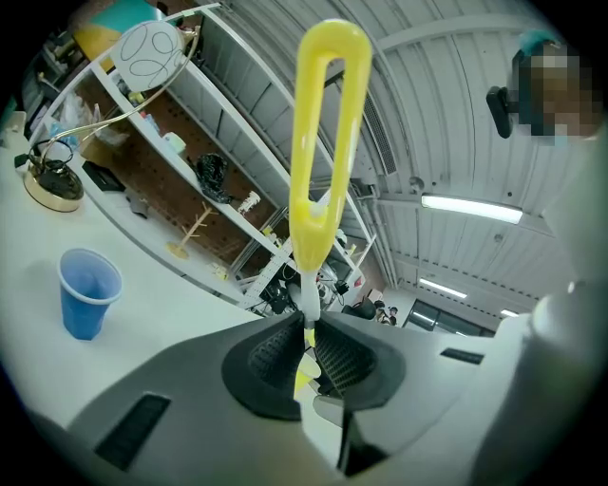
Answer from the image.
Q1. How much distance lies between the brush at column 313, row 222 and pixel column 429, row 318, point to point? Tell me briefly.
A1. About 5.77 m.

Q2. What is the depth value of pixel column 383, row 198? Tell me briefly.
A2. It's 2.15 m away.

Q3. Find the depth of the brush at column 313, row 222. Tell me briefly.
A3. That's 0.08 m.

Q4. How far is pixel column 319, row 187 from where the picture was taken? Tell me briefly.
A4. Around 1.58 m.

